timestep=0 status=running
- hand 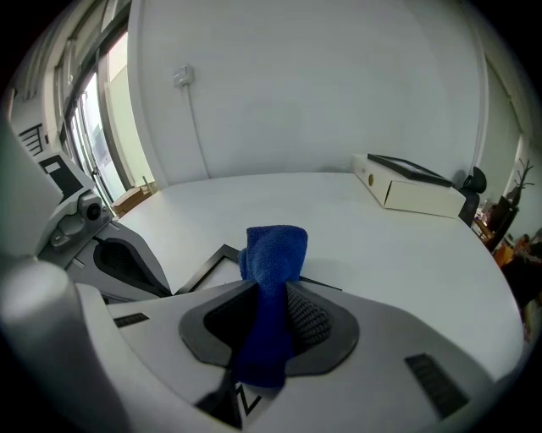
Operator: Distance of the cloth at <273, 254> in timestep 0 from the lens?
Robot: About 11.1 centimeters
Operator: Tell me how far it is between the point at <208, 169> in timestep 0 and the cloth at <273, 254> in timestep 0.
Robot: About 59.0 centimeters
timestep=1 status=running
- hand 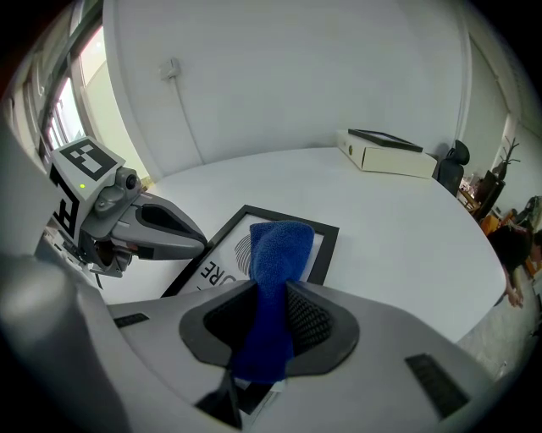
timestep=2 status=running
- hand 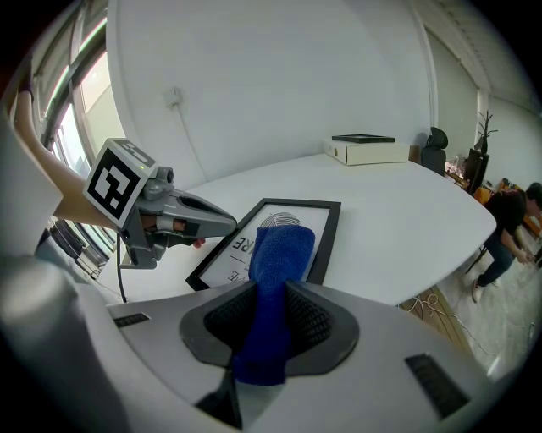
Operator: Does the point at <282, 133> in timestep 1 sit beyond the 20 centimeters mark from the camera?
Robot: Yep
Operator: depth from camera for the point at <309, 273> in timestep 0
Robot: About 13.3 centimeters
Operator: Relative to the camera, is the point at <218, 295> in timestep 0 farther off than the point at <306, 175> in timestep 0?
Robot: Nope
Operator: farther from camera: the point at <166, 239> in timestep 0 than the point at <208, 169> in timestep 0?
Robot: Nope
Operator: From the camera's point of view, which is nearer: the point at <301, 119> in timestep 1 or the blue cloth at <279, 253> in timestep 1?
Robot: The blue cloth at <279, 253> in timestep 1
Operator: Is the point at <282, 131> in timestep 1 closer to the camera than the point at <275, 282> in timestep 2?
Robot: Nope
